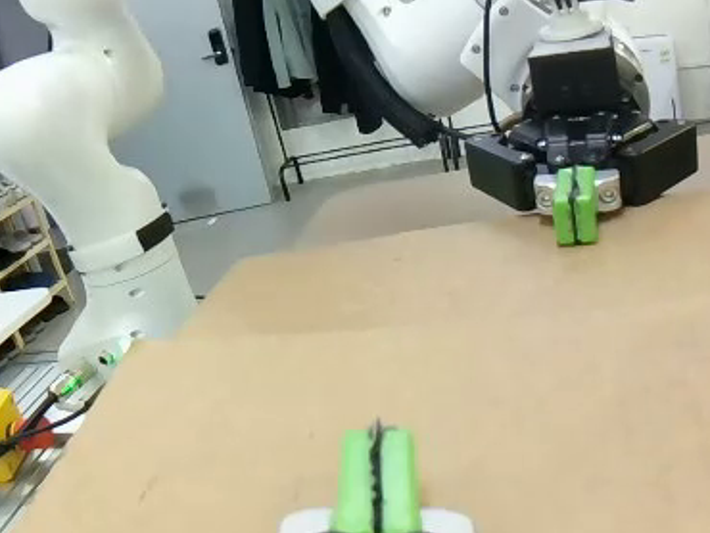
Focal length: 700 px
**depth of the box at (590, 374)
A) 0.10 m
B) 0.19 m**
B

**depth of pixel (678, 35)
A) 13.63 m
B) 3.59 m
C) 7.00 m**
B

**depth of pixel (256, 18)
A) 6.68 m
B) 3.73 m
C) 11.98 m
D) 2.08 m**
B

